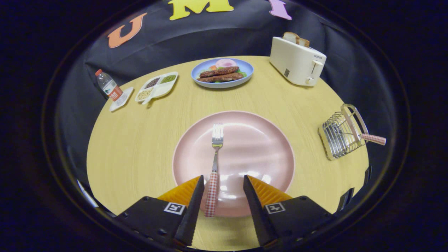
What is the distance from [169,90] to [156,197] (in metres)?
0.333

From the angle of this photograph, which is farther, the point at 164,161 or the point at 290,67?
the point at 290,67

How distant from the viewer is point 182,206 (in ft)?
0.203

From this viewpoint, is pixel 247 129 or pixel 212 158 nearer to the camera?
pixel 212 158

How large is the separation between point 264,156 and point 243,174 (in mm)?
52

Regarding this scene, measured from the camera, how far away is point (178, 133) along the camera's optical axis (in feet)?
0.781

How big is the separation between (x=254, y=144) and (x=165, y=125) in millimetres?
210

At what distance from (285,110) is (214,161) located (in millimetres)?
218

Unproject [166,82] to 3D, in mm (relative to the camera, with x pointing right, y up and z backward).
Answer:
(-205, 179, -341)

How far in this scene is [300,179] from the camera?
0.511 feet

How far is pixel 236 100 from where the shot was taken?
0.288 metres

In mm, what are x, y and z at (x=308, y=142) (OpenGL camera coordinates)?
(186, -42, -199)

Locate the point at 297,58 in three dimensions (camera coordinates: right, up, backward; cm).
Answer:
(21.3, 23.2, -21.8)

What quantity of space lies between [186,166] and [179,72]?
428mm

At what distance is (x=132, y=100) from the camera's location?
34.7 cm

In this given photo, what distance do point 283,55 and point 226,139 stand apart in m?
0.377

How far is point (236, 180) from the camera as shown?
0.556 feet

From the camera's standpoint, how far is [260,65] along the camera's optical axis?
1.331 feet

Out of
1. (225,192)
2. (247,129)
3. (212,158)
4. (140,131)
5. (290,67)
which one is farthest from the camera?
(290,67)

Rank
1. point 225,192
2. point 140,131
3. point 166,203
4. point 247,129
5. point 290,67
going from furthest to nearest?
1. point 290,67
2. point 140,131
3. point 247,129
4. point 225,192
5. point 166,203

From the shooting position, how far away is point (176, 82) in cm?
36.3

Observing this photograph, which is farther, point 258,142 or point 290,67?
point 290,67

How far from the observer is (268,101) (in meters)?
0.279
